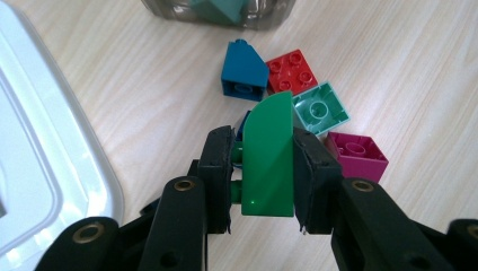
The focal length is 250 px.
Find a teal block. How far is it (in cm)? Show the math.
Pixel: (320, 112)
Edges: (308, 91), (328, 130)
Apparent span = sqrt((328 - 308)^2 + (130 - 91)^2) = 44 px
Real span ≈ 3.1 cm
Depth = focal length * real span / apparent span = 250 * 3.1 / 44 = 17.6 cm
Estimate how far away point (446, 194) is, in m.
0.18
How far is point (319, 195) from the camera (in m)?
0.08
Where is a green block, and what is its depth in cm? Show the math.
Pixel: (267, 173)
Edges: (267, 98), (267, 215)
Apparent span = 215 - 98 = 117 px
Real span ≈ 4.5 cm
Depth = focal length * real span / apparent span = 250 * 4.5 / 117 = 9.6 cm
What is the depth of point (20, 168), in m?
0.18
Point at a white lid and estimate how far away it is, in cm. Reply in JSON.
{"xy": [60, 189], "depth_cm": 17.6}
